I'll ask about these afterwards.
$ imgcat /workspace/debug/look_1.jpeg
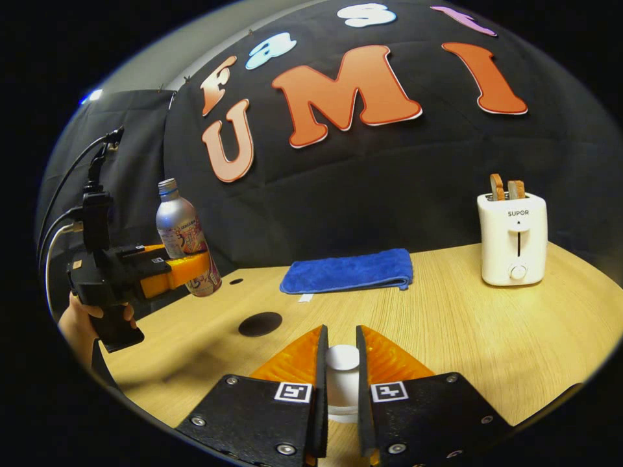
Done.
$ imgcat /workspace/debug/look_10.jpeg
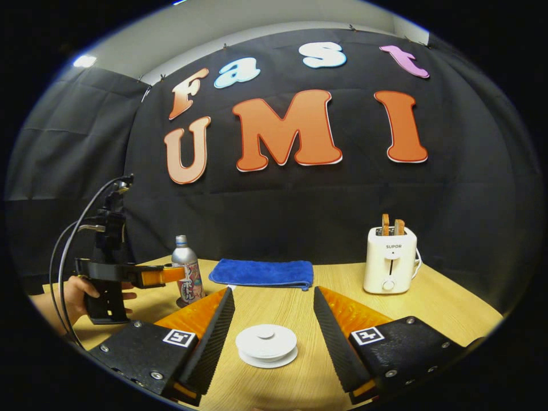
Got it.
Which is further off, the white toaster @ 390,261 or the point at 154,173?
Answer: Between the white toaster @ 390,261 and the point at 154,173, the greater distance from the camera belongs to the point at 154,173.
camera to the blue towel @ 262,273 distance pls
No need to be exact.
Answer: Judging by eye, the blue towel @ 262,273 is 55 centimeters from the camera.
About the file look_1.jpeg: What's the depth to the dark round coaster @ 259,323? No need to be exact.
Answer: The range from the camera to the dark round coaster @ 259,323 is 37 centimeters.
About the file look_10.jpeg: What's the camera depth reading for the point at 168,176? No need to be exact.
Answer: The point at 168,176 is at a depth of 79 centimeters.
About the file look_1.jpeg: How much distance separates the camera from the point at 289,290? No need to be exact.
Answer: The camera is separated from the point at 289,290 by 50 centimeters.
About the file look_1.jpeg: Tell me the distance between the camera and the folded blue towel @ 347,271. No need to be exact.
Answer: The folded blue towel @ 347,271 lies at roughly 51 centimeters from the camera.
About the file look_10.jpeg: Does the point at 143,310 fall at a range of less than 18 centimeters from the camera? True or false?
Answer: False
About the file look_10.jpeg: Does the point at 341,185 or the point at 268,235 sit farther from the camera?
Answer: Of the point at 341,185 and the point at 268,235, the one sitting further away is the point at 268,235.
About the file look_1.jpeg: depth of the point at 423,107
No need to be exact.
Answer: The depth at the point at 423,107 is 36 centimeters.
